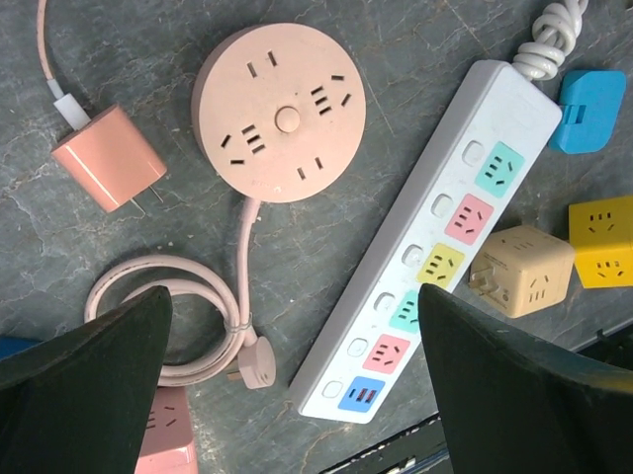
Question: From where the camera stands, is the spot at pixel 523,39 or the spot at pixel 519,194 closer?
(A) the spot at pixel 519,194
(B) the spot at pixel 523,39
Answer: (B)

Question: Which one is deeper in the image, the spot at pixel 463,143 or the spot at pixel 542,408?
(A) the spot at pixel 463,143
(B) the spot at pixel 542,408
Answer: (A)

Question: Can you tell if the spot at pixel 121,350 is more than 20 cm away from the camera?
(A) Yes
(B) No
Answer: (B)

